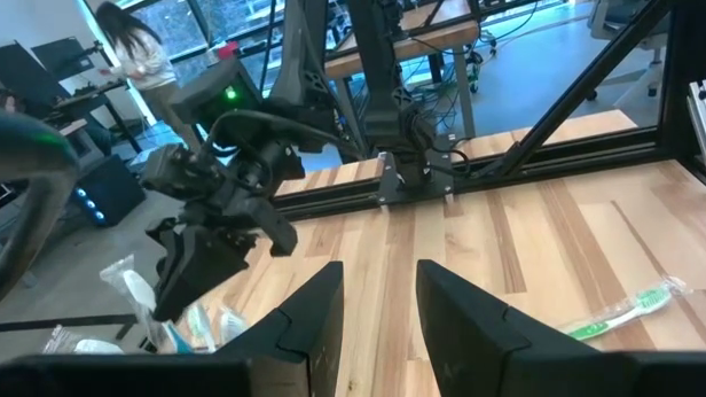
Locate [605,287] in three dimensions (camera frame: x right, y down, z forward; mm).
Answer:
(263, 92, 383)

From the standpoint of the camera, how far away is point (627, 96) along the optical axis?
7.320ft

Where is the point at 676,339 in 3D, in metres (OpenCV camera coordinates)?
(0.283, 0.123, 0.321)

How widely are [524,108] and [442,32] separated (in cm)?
123.8

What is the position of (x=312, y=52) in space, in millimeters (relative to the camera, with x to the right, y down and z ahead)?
(-45, -159, 407)

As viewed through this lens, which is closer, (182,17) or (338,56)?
(338,56)

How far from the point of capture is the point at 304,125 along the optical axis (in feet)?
1.272

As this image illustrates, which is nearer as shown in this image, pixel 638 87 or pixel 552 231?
pixel 552 231

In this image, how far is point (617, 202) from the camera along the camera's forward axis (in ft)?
1.572

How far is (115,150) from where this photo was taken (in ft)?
13.350

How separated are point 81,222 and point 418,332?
4.113 meters

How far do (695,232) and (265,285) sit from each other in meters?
0.541

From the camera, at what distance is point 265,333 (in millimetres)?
63

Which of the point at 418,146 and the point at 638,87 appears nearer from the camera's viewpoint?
the point at 418,146

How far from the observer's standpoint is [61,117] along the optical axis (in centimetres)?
334.9

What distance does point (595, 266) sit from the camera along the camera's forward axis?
408 mm

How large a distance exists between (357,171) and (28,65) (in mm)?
4190

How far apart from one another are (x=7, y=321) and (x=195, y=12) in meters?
3.623

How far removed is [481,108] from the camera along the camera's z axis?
9.219ft

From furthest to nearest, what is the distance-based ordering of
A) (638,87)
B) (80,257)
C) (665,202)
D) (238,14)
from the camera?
(238,14)
(80,257)
(638,87)
(665,202)

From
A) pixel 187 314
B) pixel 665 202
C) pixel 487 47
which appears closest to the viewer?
pixel 187 314

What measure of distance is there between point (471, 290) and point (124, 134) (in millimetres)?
5004

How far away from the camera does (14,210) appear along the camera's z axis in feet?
9.161
